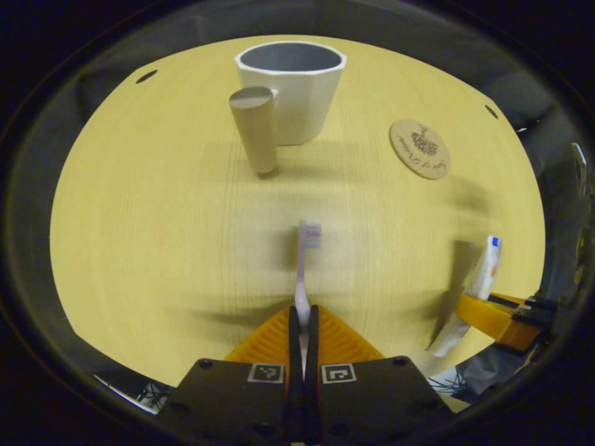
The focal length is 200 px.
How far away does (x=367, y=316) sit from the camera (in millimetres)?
164

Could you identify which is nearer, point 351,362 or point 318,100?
point 351,362

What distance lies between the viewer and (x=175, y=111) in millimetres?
195

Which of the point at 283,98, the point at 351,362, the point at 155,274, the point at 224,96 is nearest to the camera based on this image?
the point at 351,362

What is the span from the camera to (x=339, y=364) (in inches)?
2.60

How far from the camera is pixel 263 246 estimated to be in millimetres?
172

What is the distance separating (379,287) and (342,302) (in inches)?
1.58

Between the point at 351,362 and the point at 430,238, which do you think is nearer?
the point at 351,362

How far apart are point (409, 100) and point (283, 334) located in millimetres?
368

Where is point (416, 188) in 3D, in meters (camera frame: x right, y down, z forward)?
(0.134, -0.045, 0.189)

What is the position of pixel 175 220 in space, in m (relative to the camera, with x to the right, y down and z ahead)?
(-0.123, -0.003, 0.171)

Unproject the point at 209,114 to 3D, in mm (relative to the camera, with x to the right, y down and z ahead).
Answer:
(-111, -156, 195)

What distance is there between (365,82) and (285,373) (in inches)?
14.67

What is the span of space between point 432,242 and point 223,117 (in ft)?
0.962

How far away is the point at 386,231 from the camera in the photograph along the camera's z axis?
7.05 inches

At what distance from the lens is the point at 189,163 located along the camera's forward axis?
18.2cm

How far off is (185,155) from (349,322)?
26.4cm

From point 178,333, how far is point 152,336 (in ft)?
0.154

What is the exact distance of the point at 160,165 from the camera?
18.0 centimetres

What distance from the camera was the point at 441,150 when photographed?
7.70 inches

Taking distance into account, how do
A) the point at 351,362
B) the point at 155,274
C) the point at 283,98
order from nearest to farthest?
the point at 351,362
the point at 283,98
the point at 155,274

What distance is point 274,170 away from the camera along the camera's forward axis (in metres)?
0.185

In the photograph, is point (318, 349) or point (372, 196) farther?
point (372, 196)
